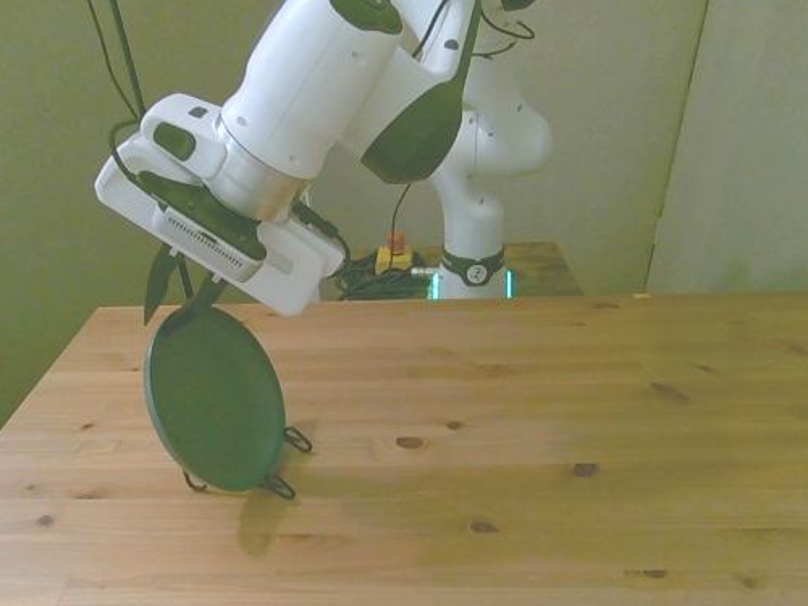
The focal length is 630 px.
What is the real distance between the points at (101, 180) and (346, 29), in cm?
23.6
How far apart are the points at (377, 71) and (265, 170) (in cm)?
10.7
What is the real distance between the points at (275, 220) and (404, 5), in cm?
30.2
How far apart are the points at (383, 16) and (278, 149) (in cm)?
11.5
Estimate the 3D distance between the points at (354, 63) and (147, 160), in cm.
18.7
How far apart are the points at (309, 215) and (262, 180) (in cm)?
6.3
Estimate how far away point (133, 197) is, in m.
0.519
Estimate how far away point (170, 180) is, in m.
0.510
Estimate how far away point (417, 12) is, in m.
0.641
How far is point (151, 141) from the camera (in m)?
0.478
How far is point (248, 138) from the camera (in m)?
0.459
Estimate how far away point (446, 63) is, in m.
0.576
